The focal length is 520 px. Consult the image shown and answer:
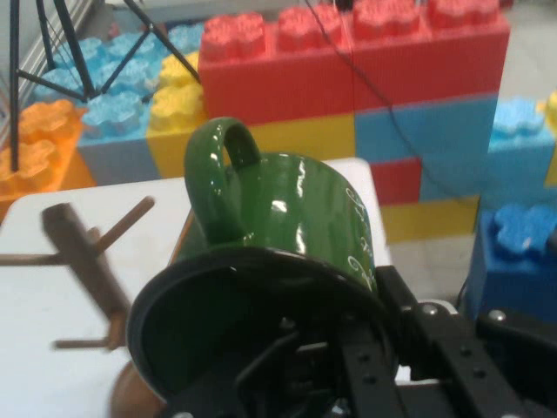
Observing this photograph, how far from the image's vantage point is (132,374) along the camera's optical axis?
1.977ft

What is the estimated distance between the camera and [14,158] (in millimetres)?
1022

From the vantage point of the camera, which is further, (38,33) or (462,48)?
(38,33)

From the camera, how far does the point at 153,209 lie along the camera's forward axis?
0.820 metres

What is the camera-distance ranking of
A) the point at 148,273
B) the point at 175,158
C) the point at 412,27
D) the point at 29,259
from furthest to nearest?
the point at 175,158 → the point at 412,27 → the point at 148,273 → the point at 29,259

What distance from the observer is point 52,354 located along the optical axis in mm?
660

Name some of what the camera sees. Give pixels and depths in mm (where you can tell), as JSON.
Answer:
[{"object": "mug tree", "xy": [88, 262], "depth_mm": 397}, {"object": "green mug", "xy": [287, 219]}]

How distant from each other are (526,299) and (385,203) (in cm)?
40.5

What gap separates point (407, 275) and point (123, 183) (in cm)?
73.7

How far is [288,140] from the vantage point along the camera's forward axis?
3.742 feet

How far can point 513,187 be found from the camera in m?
1.272

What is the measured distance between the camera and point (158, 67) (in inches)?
51.96

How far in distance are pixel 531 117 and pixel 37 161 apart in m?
1.061

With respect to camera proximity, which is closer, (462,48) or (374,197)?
(374,197)

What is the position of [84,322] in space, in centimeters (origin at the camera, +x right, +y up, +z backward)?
(-25.2, -14.9, -68.8)

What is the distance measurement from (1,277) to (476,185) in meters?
1.016

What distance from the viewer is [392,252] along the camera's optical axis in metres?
1.410

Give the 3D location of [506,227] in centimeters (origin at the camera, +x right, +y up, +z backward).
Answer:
(42.0, -3.7, -98.5)
